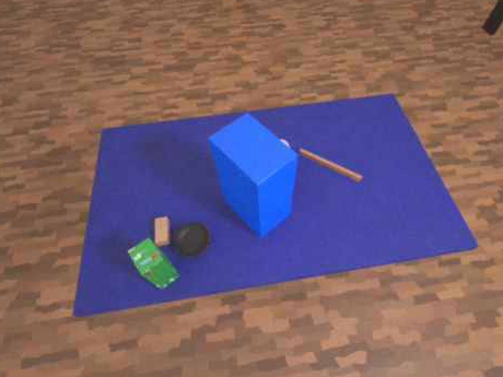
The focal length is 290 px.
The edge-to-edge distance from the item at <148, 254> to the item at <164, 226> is 3.1 centimeters.
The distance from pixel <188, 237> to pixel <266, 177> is 30.2 centimeters.
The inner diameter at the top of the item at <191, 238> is 8.4 centimeters.
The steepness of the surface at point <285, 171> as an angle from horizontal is 89°.
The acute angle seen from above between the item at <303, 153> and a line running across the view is 33°.
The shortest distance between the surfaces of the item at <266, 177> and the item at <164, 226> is 14.4 centimeters.
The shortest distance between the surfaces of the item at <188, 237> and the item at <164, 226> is 1.3 centimeters.
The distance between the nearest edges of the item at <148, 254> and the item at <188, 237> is 2.5 centimeters.
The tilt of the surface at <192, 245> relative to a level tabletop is 0°.
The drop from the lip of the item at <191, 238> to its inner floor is 2.0 centimeters.
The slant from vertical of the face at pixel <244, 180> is 1°.
